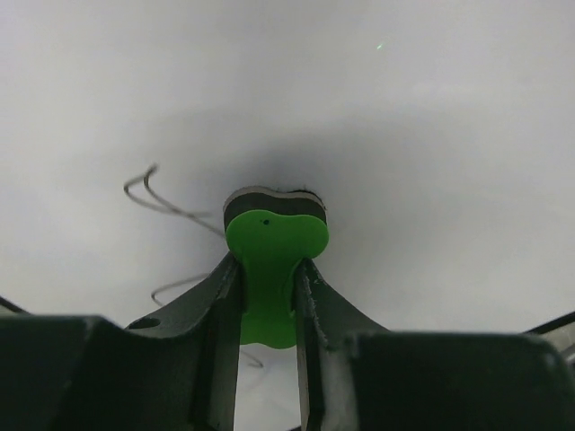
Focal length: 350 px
Operator: I wonder if the green eraser near (269, 251) is further away from the camera than the spot at pixel (161, 246). True or false?
Robot: false
Operator: Say whether the spot at pixel (530, 20) sits closer to the lens than the spot at pixel (119, 238) does. True or false?
Robot: true
Operator: Which is nearest the camera out of the spot at pixel (240, 16) and the spot at pixel (462, 216)?
Robot: the spot at pixel (240, 16)
Operator: In this image, is the spot at pixel (288, 371) over 100 mm away from the camera? True or false?
Robot: true
Operator: How far back from the lens is the spot at pixel (106, 245)?
Robot: about 173 mm
Operator: What's the 3D distance the spot at pixel (240, 16) to the green eraser near (269, 251)?
Robot: about 82 mm
Operator: What is the distance between the spot at pixel (530, 20) and the spot at pixel (106, 245), measured point to point?
Robot: about 204 mm
